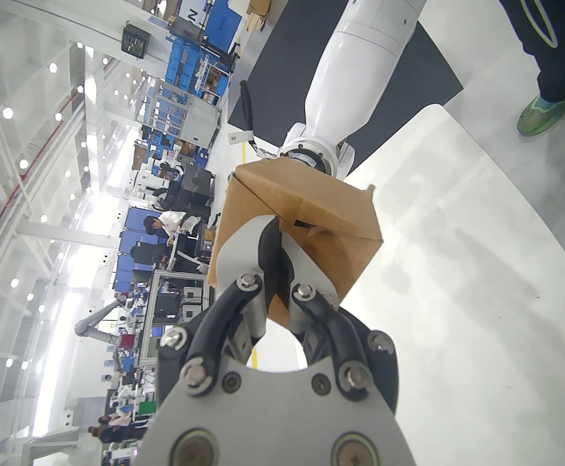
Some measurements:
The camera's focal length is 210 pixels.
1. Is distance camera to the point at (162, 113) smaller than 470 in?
Yes.
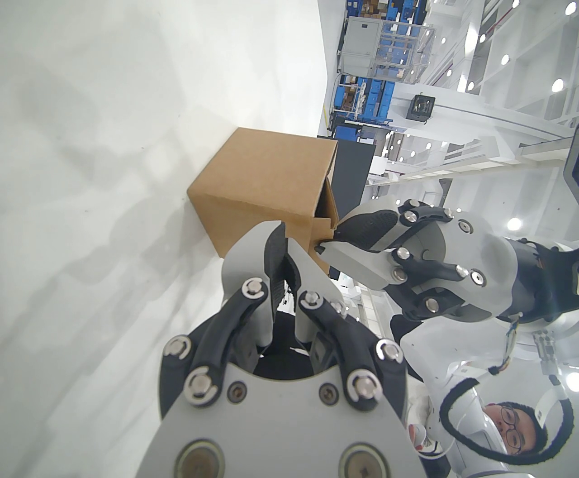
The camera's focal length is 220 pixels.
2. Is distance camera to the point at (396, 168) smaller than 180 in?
No.
